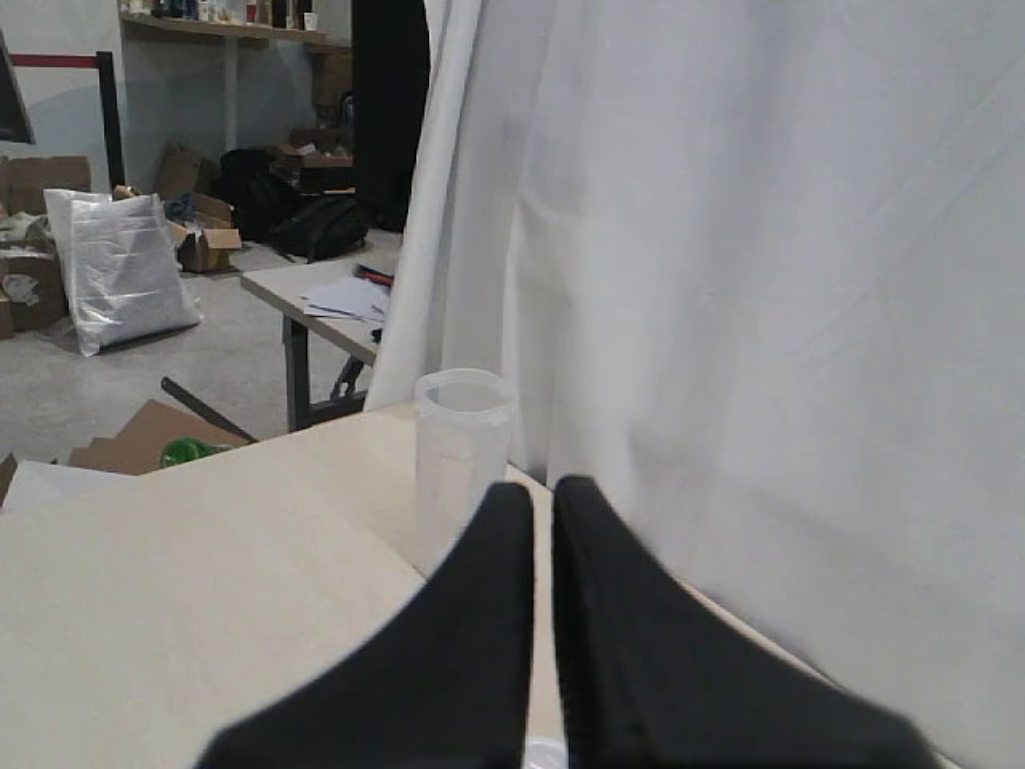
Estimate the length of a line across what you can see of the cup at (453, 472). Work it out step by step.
Real span ~ 7.1 cm
Endpoints: (416, 472), (502, 473)
Span in pixels = sqrt((502 - 416)**2 + (473 - 472)**2) = 86 px
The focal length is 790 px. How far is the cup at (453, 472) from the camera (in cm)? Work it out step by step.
Distance = focal length * real span / span in pixels = 790 * 7.1 / 86 = 65.2 cm
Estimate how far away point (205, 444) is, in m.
1.42
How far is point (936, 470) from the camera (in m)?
0.56
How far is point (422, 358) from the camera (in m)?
0.95
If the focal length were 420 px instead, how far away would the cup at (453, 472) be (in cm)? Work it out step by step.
Distance = focal length * real span / span in pixels = 420 * 7.1 / 86 = 34.7 cm
